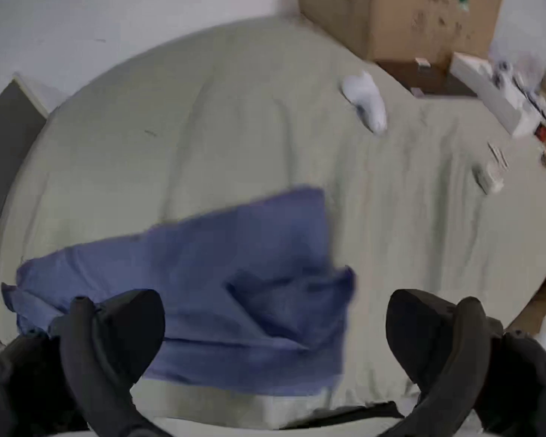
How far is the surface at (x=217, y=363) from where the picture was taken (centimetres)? 18.5 cm.
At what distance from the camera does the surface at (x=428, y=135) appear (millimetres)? 279 mm.
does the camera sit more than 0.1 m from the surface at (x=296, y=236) Yes.
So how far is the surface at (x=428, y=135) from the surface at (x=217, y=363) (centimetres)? 44.3 cm.
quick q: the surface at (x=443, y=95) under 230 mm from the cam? No.
